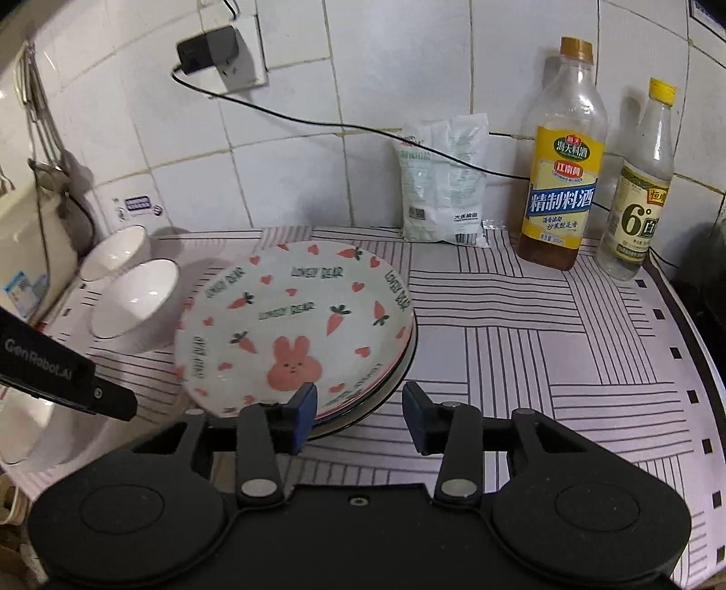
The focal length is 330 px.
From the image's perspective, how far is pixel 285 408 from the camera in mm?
99

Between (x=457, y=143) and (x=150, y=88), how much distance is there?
0.401 metres

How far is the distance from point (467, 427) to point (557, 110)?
1.079ft

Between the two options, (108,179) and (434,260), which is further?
(108,179)

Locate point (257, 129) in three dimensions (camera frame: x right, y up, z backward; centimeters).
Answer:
(-12.3, 22.7, -35.9)

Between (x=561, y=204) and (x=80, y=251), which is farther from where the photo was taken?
(x=80, y=251)

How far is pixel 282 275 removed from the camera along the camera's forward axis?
330mm

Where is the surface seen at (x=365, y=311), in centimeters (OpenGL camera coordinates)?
(0.7, 0.3, -29.1)

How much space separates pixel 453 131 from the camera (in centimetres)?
30.9

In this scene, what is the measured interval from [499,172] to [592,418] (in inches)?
11.37

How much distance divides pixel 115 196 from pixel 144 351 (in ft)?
1.079

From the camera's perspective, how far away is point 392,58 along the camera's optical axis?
0.281 m

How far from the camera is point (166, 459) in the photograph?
0.199 feet

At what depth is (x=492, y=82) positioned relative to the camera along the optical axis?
280 millimetres

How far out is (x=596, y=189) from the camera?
0.329 m

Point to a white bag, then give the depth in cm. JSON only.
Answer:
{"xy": [442, 181], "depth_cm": 32.7}

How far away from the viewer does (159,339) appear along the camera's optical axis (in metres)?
0.288
